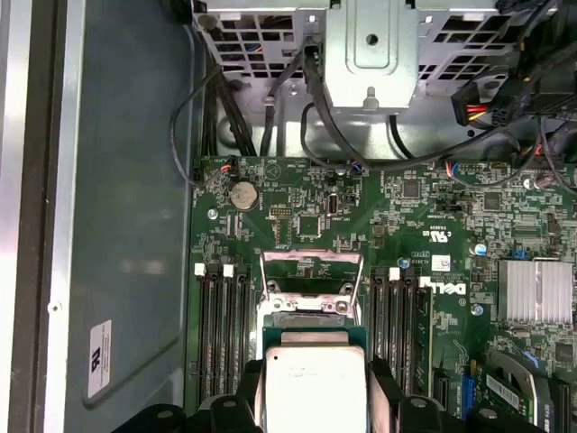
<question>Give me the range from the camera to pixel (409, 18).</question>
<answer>about 7.2 in</answer>
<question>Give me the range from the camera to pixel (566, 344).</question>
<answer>about 9.9 in</answer>
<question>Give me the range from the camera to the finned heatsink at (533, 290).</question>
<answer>about 9.6 in</answer>
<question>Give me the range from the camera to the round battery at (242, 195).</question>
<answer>about 10.3 in</answer>
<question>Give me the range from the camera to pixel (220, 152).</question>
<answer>about 11.3 in</answer>
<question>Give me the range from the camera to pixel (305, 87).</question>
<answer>about 11.0 in</answer>
